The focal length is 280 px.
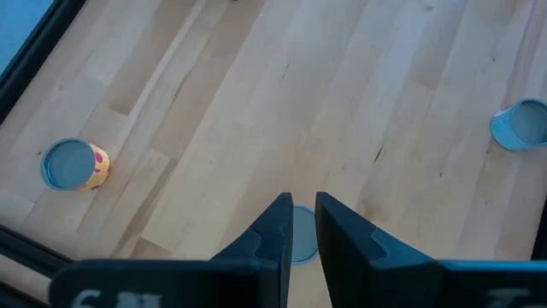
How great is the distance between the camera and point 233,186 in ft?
1.20

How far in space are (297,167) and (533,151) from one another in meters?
0.34

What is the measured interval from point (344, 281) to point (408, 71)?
0.41 meters

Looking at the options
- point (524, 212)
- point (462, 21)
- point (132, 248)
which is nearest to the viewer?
point (132, 248)

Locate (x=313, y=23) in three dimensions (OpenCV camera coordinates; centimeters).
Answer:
(5.6, -19.9, 41.1)

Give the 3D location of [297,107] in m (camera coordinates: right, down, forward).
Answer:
(0.030, -0.069, 0.387)

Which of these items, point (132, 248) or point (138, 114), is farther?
point (138, 114)

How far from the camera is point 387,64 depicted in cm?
40.3

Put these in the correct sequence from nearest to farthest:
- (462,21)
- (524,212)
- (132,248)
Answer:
1. (132,248)
2. (524,212)
3. (462,21)

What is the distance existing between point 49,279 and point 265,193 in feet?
0.92

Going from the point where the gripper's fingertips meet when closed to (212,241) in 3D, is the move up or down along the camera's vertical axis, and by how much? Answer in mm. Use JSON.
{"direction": "down", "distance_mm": 88}

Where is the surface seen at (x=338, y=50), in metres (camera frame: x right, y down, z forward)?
(0.091, -0.155, 0.404)

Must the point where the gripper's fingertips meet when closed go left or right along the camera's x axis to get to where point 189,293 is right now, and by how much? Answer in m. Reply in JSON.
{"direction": "left", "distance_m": 0.022}

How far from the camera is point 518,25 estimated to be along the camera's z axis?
0.42m

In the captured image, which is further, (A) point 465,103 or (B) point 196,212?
(A) point 465,103

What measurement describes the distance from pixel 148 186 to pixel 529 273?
0.38 meters

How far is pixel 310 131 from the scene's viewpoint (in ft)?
1.25

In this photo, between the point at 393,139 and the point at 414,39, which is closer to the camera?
the point at 393,139

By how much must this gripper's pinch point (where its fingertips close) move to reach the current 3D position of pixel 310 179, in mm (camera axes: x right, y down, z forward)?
(36, 11, 259)

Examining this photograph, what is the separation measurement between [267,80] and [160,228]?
244mm

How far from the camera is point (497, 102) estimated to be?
0.40 m

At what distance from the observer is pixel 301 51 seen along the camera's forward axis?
403mm

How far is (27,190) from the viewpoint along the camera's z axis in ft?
1.17

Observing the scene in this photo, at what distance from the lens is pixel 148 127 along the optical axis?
37.6 cm

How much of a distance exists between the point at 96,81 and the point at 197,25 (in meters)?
0.17

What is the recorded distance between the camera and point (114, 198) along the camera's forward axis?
14.05 inches

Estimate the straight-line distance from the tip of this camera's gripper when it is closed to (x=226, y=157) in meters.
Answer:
0.27
